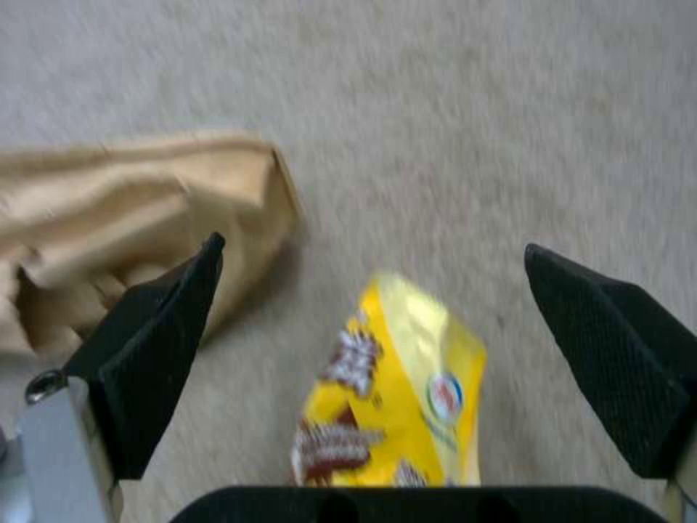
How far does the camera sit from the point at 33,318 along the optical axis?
145 mm

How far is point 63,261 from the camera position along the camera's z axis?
143 millimetres

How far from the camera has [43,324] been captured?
147mm

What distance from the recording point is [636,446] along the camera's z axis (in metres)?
0.08

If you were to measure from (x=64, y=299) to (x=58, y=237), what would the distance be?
20mm

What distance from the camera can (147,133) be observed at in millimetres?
236

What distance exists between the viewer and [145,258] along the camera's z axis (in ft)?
0.52

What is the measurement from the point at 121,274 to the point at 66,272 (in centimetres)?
2.0

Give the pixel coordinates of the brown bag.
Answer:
(108, 211)

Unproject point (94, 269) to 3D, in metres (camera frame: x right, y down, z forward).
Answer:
(-0.108, 0.002, 0.150)

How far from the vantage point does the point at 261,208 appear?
0.17 meters

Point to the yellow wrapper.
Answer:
(407,392)

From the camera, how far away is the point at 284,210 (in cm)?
19.4

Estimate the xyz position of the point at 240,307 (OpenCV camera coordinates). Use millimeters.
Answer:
(-58, 18, 191)
